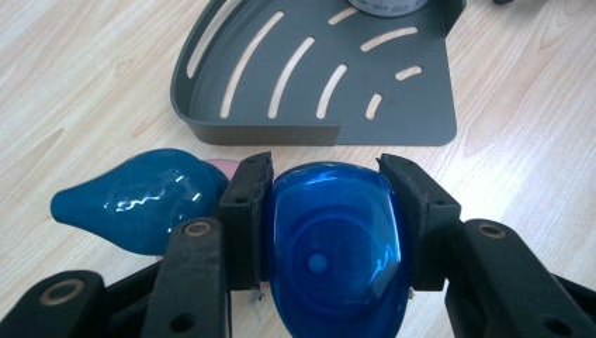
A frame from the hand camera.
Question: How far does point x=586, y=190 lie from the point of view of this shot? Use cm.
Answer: The camera is 23.5 centimetres from point x=586, y=190.

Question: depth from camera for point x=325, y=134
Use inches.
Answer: It's roughly 9.0 inches from the lens.

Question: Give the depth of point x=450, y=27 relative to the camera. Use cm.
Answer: Its depth is about 26.0 centimetres.

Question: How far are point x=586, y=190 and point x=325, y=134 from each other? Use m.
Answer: Just about 0.209 metres.

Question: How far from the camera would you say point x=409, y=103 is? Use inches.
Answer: It's 10.1 inches away.

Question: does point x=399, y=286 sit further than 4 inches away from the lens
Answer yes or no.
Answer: No.

